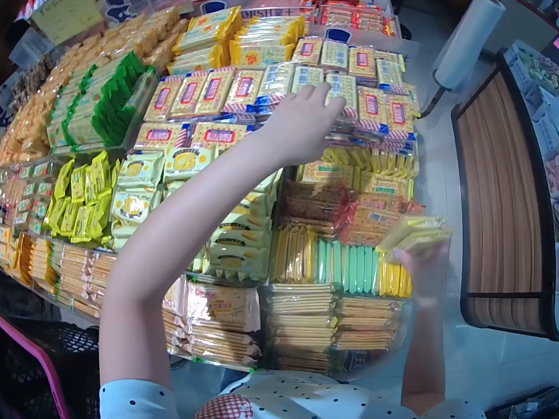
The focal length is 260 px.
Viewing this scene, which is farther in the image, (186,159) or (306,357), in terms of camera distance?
(306,357)

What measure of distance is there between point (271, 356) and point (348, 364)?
181mm

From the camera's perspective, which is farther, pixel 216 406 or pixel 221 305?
pixel 221 305

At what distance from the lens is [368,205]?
498 mm

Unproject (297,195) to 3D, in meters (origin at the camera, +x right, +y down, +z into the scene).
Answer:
(0.034, -0.027, 0.509)

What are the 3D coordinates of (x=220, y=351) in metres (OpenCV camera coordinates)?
(-0.117, 0.253, 0.415)

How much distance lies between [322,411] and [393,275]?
34.2 centimetres

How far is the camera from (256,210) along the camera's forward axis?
38.6cm

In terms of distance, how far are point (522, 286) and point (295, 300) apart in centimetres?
110.6

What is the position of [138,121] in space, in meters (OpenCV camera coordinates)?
(-0.300, -0.187, 0.463)

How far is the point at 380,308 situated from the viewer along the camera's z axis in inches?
18.43

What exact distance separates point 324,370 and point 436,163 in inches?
61.23

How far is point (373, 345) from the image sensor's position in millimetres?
455

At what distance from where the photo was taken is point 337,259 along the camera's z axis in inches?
20.16

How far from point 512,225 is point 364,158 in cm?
103.0

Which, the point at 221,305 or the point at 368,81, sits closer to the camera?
the point at 221,305

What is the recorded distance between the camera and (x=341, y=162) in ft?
1.815

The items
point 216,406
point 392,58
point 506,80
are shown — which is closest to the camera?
point 216,406

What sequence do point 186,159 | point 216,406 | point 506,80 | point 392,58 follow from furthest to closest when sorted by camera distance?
point 506,80 > point 392,58 > point 186,159 > point 216,406

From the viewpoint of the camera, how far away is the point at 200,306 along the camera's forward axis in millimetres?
414

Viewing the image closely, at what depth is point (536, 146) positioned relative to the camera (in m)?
0.731

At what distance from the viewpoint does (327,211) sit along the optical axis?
1.636 ft

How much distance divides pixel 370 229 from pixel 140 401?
46.0cm
